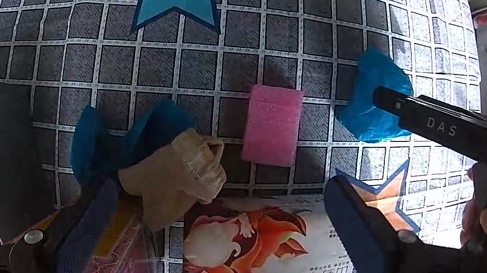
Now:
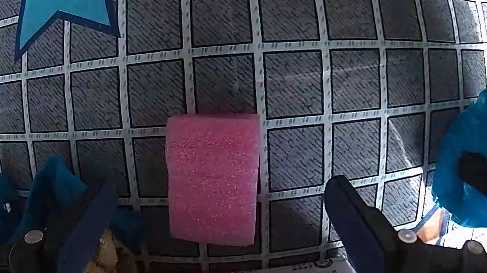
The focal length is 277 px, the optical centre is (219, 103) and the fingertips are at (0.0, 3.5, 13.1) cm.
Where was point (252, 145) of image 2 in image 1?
[297, 109]
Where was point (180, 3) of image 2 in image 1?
[260, 22]
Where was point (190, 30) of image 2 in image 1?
[264, 39]
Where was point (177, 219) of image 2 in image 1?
[248, 145]
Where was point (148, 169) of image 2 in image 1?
[226, 118]
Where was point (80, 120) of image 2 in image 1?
[184, 80]
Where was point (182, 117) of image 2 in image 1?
[260, 87]
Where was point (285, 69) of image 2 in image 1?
[313, 70]
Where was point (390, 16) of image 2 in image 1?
[372, 49]
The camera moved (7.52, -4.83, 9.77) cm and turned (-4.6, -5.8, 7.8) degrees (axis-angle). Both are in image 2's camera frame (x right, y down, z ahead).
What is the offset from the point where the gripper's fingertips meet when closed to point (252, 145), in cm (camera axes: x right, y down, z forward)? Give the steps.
Same point in image 1: (297, 109)
Lens distortion: small
Without the rotation = (297, 109) rotated by (4.6, 5.8, -7.8) degrees = (327, 74)
Shift in x = 327 - 252 = 75 px
Pixels from centre = 327 - 219 = 108 px
Depth = (focal length · move right - pixels from centre · move ahead) / shift = (277 · 7.52 - 108 · 9.77) / 75 = (2083.04 - 1055.16) / 75 = 1027.88 / 75 = 13.7 cm
Right of the camera = (x - centre x) · depth / focal length = (252 - 219) · 13.7 / 277 = 1.6 cm
Down from the camera = (y - centre y) · depth / focal length = (145 - 103) · 13.7 / 277 = 2.1 cm
From the fingertips = (right, down, depth) - fingertips = (1.6, 2.1, 13.7) - (0.0, 3.5, 13.1) = (1.6, -1.4, 0.6) cm
Between the fingers? maybe
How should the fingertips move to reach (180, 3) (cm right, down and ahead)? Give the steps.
Same point in image 1: (260, 22)
Lens distortion: small
Without the rotation = (260, 22) rotated by (4.6, 5.8, -7.8) degrees = (277, -12)
Shift in x = 277 - 180 = 97 px
Pixels from centre = 277 - 219 = 58 px
Depth = (focal length · move right - pixels from centre · move ahead) / shift = (277 · 7.52 - 58 · 9.77) / 97 = (2083.04 - 566.66) / 97 = 1516.38 / 97 = 15.6 cm
Right of the camera ≈ -2.3 cm
Down from the camera ≈ -5.9 cm
From the fingertips = (right, down, depth) - fingertips = (-2.3, -5.9, 15.6) - (0.0, 3.5, 13.1) = (-2.3, -9.4, 2.5) cm
Between the fingers? no
